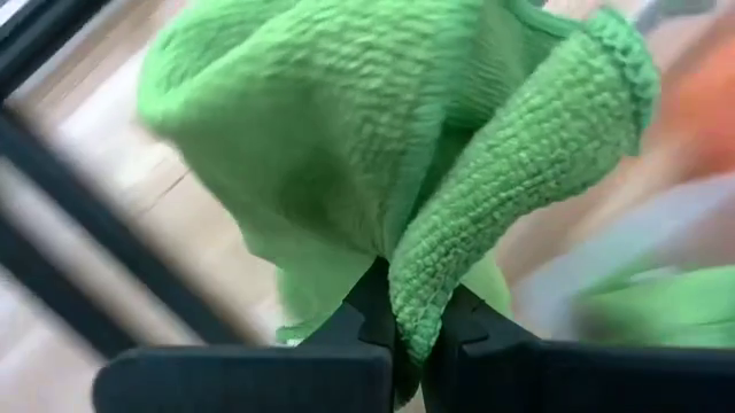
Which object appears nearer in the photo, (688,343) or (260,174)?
(260,174)

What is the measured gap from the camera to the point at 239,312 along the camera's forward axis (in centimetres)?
28.3

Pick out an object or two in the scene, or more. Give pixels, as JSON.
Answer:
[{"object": "nubby lime-green towel", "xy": [379, 149]}]

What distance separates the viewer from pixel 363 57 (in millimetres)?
73

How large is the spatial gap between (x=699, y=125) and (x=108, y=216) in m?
0.44

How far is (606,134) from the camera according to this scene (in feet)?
0.20

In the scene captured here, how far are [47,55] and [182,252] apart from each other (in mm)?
172

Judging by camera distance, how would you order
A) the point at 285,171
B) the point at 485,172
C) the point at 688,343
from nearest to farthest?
1. the point at 485,172
2. the point at 285,171
3. the point at 688,343

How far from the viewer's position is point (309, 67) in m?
0.07

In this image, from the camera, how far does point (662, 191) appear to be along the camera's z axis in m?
0.28

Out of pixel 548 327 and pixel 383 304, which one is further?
pixel 548 327

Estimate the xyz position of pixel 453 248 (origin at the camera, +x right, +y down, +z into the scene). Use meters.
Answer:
(0.015, 0.007, 0.069)

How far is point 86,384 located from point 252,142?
0.30 metres

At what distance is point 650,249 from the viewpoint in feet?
0.90

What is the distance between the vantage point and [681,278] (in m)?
0.26

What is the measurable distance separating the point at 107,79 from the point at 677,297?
1.421 feet

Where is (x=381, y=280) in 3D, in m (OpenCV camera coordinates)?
(0.003, 0.016, 0.086)

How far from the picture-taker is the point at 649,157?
11.08 inches
